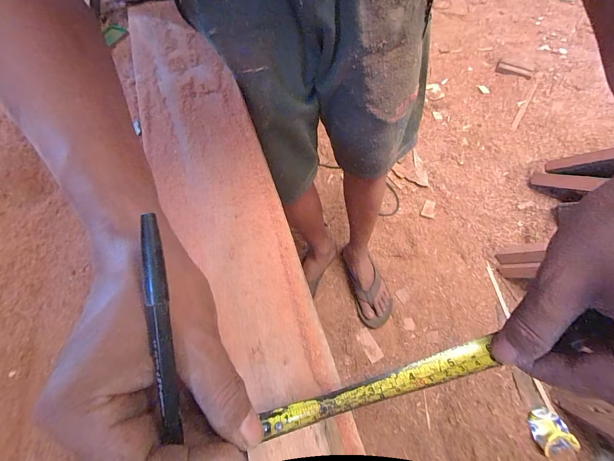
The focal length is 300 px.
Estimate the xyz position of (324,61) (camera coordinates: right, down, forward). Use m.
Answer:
(0.027, -0.256, 0.454)

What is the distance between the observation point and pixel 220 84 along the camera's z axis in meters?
0.386

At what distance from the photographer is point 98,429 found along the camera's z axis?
0.126m

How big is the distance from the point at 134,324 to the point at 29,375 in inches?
7.37

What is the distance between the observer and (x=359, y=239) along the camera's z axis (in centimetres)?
79.7

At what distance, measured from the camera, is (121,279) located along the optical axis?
14.9 centimetres

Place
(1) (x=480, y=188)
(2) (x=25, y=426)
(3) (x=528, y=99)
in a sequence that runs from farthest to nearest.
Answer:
(3) (x=528, y=99), (1) (x=480, y=188), (2) (x=25, y=426)

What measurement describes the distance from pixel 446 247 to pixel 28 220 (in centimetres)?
105.6

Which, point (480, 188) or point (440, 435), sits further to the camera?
point (480, 188)

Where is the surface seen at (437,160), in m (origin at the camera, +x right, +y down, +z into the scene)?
(0.554, -0.297, 1.261)

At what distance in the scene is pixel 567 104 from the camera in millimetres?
1622

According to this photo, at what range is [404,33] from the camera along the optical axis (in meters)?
0.406

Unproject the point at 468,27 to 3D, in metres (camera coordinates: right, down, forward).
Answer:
(1.059, -1.331, 1.923)

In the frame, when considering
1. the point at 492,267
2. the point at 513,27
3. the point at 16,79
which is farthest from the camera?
the point at 513,27

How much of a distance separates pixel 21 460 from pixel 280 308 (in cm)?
20.4

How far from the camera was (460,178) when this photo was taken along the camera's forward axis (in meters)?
1.217

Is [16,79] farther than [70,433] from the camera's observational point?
Yes

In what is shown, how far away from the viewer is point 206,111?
0.368 meters

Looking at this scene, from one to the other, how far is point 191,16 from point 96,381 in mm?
406

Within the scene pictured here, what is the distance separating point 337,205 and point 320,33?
0.755 m

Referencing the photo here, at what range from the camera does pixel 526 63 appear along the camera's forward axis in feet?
5.559

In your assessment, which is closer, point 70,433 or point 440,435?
point 70,433

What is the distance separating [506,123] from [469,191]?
1.808 ft
